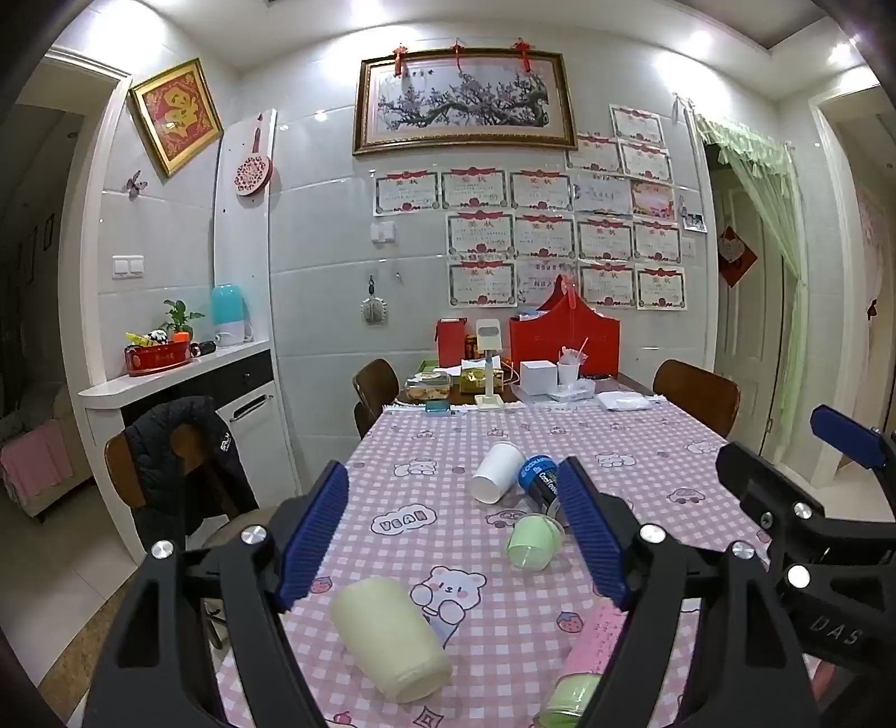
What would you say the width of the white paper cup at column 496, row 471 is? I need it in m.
About 0.064 meters.
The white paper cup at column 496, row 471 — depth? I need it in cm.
About 50.6 centimeters.
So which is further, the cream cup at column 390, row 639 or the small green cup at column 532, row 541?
The small green cup.
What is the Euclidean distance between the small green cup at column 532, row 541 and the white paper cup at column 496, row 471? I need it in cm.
About 16.5 centimeters.
